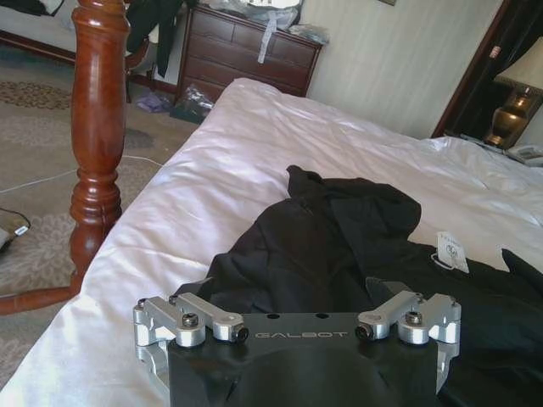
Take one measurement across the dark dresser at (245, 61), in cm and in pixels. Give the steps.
Real span ≈ 113.8 cm
Edges: (183, 52), (312, 72)
Apparent span = sqrt((312 - 183)^2 + (72 - 52)^2) = 131 px
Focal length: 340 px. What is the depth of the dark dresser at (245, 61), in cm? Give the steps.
Distance from the camera = focal length * real span / apparent span = 340 * 113.8 / 131 = 295.4 cm
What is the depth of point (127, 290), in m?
0.342
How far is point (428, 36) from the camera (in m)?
3.262
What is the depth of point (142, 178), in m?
1.757
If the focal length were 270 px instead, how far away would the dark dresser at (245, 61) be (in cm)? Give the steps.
Distance from the camera = focal length * real span / apparent span = 270 * 113.8 / 131 = 234.5 cm
